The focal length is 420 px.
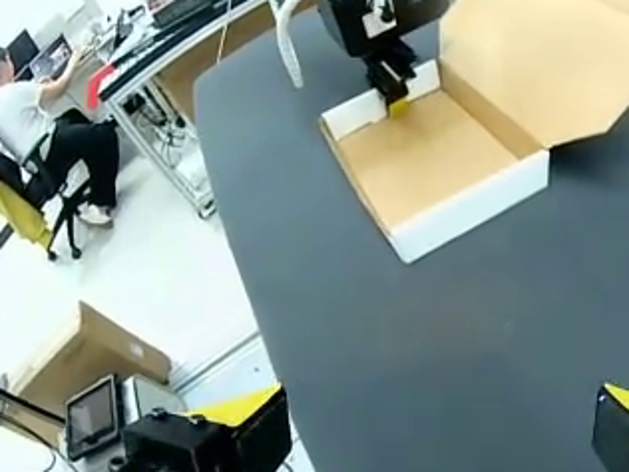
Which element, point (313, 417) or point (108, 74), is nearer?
point (313, 417)

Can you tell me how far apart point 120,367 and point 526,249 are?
4.158 ft

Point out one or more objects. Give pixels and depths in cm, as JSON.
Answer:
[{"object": "box", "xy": [440, 162], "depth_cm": 37.7}]

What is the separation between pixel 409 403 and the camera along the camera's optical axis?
10.27 inches

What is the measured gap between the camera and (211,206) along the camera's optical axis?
1787 millimetres

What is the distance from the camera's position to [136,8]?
7.225 feet

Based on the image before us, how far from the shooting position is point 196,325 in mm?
1455

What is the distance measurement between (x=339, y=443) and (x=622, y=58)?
0.36 m

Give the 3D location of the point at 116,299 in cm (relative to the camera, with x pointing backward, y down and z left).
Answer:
(-179.2, 27.3, 94.6)

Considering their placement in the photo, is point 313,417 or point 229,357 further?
point 229,357

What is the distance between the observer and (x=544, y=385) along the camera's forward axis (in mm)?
224

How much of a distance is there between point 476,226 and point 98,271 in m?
2.15

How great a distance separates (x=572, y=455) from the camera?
0.627 ft

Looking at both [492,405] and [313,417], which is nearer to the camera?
[492,405]

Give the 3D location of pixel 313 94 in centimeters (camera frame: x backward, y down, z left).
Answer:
(-55.0, -18.9, 0.9)

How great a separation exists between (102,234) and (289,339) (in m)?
2.26

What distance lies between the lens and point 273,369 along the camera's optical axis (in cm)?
32.5

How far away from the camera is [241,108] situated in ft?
2.02
